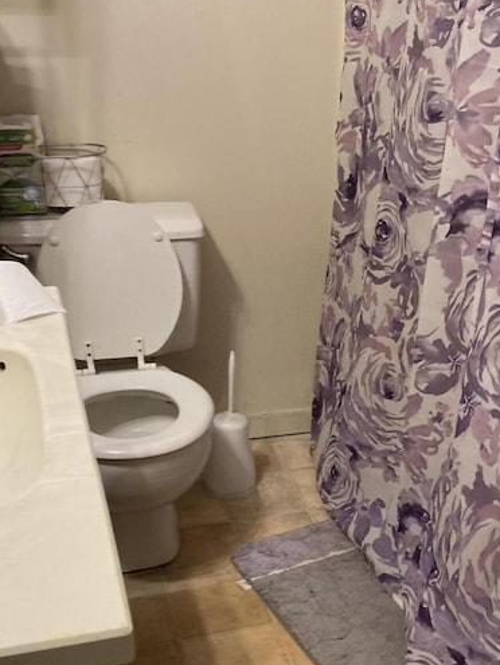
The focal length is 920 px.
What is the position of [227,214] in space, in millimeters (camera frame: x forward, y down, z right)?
(2484, -314, -57)

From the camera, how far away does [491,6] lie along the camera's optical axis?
1.43m

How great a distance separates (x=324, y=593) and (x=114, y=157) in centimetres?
119

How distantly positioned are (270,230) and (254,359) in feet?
1.24

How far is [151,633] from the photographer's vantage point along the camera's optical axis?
1.97 m

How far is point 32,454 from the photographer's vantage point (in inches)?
44.8

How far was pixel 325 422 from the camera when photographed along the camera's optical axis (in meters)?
2.42

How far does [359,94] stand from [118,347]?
836 millimetres

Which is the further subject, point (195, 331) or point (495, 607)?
point (195, 331)

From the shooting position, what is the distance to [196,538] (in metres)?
2.30

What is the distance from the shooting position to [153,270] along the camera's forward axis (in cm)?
228

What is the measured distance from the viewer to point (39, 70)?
88.4 inches

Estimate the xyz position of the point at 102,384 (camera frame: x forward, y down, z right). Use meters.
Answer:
(2.18, 0.12, -0.34)

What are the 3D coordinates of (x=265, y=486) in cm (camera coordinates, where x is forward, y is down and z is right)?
(251, 42, 4)

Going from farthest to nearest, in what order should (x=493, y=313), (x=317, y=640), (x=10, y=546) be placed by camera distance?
(x=317, y=640) > (x=493, y=313) > (x=10, y=546)

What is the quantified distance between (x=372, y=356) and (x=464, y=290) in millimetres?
517

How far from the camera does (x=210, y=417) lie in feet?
6.78

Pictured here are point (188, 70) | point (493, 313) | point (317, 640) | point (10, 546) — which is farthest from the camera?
point (188, 70)

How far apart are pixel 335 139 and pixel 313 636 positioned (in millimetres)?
1276

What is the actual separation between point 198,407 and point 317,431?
0.52m

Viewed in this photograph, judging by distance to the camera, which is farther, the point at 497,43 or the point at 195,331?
the point at 195,331

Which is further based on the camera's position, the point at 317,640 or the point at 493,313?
the point at 317,640

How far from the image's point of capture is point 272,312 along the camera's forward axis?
8.57 feet
